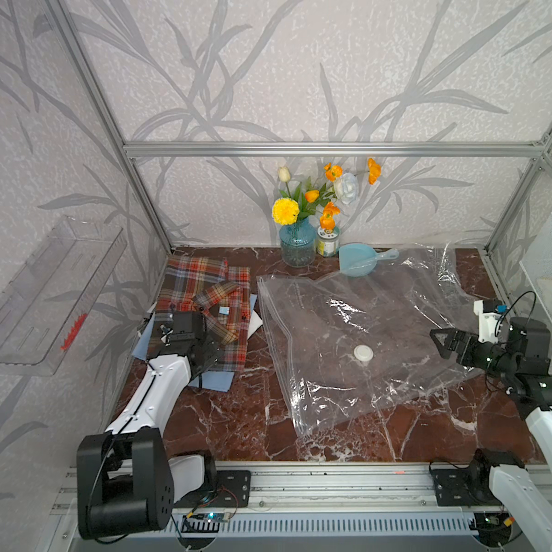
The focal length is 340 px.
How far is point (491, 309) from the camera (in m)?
0.689
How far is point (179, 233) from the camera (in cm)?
122.8
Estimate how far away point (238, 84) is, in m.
0.853
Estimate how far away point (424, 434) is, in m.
0.832
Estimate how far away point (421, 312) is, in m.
1.048
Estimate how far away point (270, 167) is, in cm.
103.2
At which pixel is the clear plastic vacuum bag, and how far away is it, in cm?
(349, 353), 96.3 cm
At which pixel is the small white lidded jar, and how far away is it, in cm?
(327, 240), 116.2 cm
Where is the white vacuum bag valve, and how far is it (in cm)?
(362, 352), 94.9 cm
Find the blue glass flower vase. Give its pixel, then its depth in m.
(298, 238), 1.111 m
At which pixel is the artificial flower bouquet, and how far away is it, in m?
(374, 170), 0.952 m
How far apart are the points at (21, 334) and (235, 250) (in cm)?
68.2
